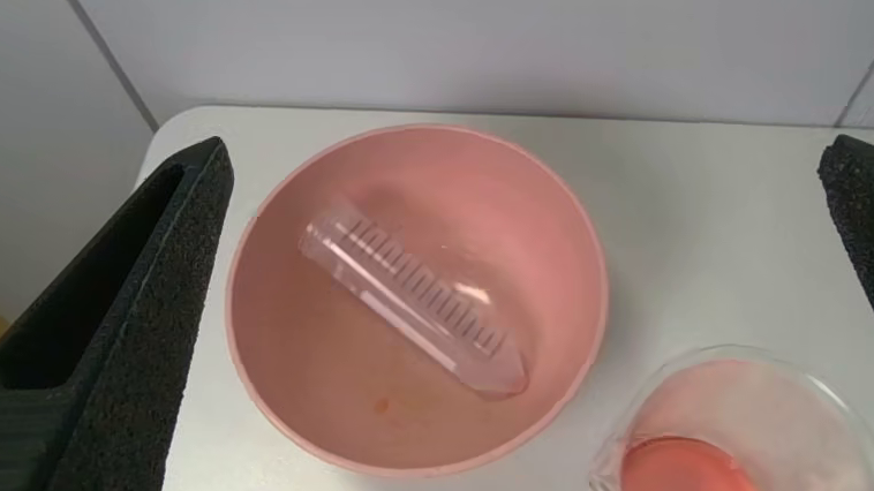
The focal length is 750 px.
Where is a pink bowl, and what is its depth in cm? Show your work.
Position in the image: (373, 409)
Opposite edges: (228, 300), (607, 300)
Size in pixels = 607 - 228 = 379 px
Real size ≈ 14.9 cm
Distance from the camera = focal length · real size / size in pixels = 750 · 14.9 / 379 = 29.5 cm
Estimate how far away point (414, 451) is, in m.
0.307
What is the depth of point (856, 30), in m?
0.352
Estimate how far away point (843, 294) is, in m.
0.363
